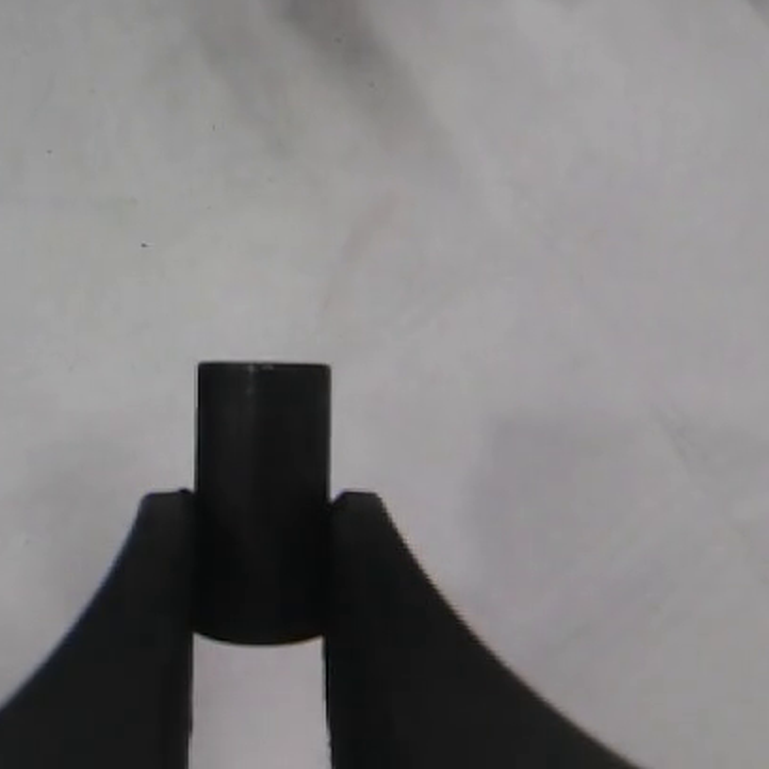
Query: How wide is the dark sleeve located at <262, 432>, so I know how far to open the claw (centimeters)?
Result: About 1.6 centimeters
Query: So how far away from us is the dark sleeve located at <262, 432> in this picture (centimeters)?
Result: About 11.2 centimeters
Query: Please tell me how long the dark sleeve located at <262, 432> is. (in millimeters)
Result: About 32 millimeters
